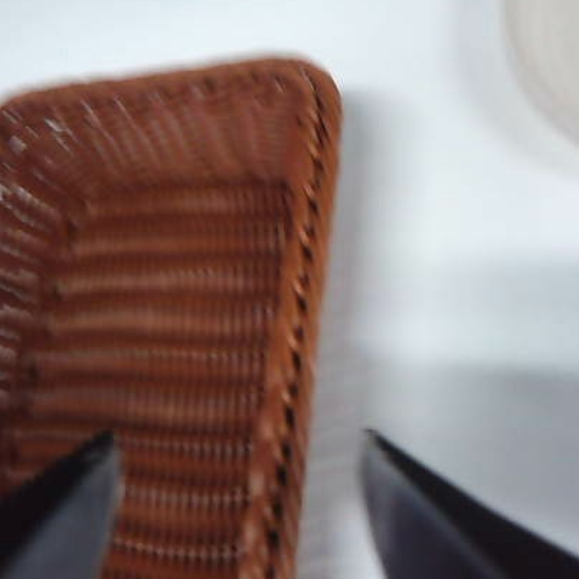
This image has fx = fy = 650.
Input: Do you need to move left to be aligned with the basket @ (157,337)?
(1) Yes
(2) No
Output: 1
Input: how far forward must the claw go to be level with the basket
(1) 0.33 m
(2) 0.10 m
(3) 0.18 m
Output: 3
